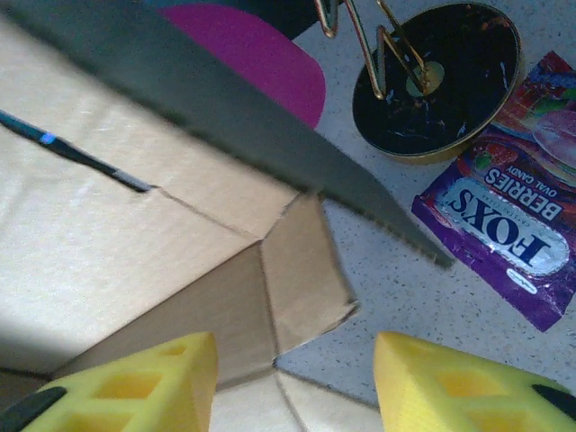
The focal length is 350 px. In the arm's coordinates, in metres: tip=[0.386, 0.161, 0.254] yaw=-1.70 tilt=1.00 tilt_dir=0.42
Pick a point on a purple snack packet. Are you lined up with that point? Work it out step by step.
Purple snack packet: at (500, 207)
Going straight down, the gripper lands at: (489, 344)
Offset right in the image ≈ 0.031 m
Offset up in the image ≈ 0.095 m
Image right, in the arm's axes = (cos(yaw), sin(yaw)) = (cos(-1.70), sin(-1.70)) = (-0.129, -0.992)
Image up, in the arm's axes = (-sin(yaw), cos(yaw)) = (0.992, -0.129)
Move = offset right * image right + offset up * image up = 0.031 * (-0.129, -0.992) + 0.095 * (0.992, -0.129) = (0.090, -0.043) m
Target = tip + move = (0.386, 0.161) + (0.090, -0.043) = (0.476, 0.118) m
Distance to move = sqrt(0.090^2 + (-0.043)^2) = 0.100 m
Lined up (within 0.02 m)? 0.100 >= 0.02, so no
